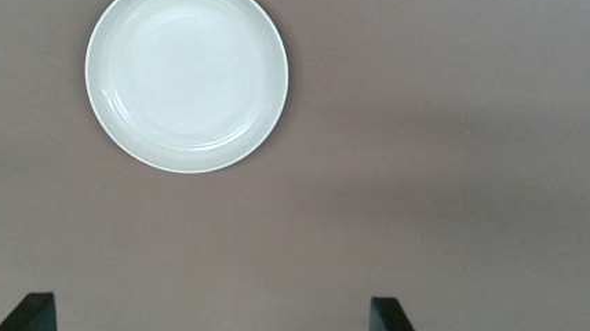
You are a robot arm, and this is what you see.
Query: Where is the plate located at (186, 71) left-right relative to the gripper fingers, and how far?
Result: left by 53 mm
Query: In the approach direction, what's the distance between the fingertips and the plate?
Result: 389 mm
